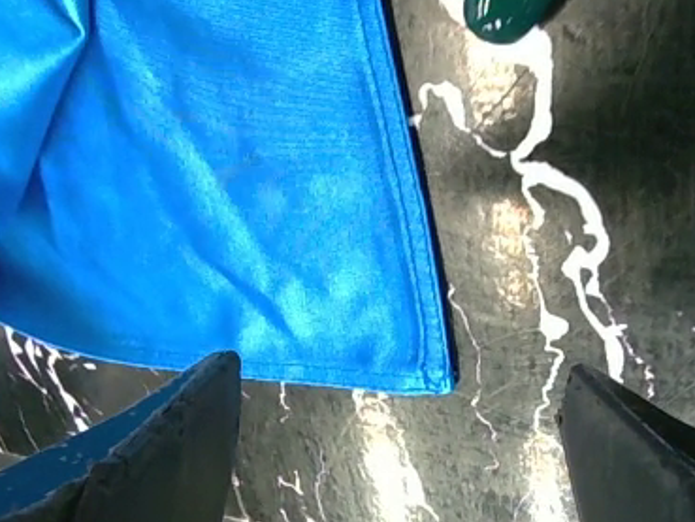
Q1. In this picture, how far from the camera is pixel <200, 498> in m?
A1. approx. 0.123 m

Q2. Where along the depth axis is pixel <338, 23>, counting from the camera in m?
A2. approx. 0.169 m

Q3. Checking: how far is pixel <211, 217> from pixel <176, 110> in m?
A3. approx. 0.032 m

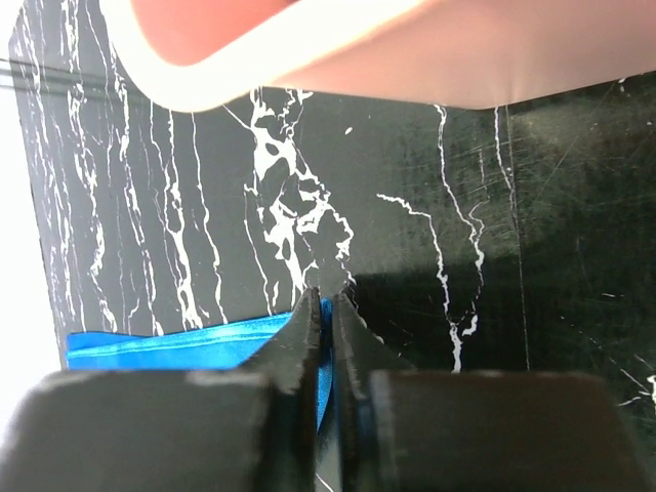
Q4. In this picture, how far from the camera is pixel <550, 126> in m?
A4. approx. 0.097 m

Q5. Where along the depth axis is pixel <551, 246>, counting from the camera in m?
A5. approx. 0.100 m

Q6. Checking: how far is pixel <74, 283> from pixel <551, 246> in m?
A6. approx. 0.462 m

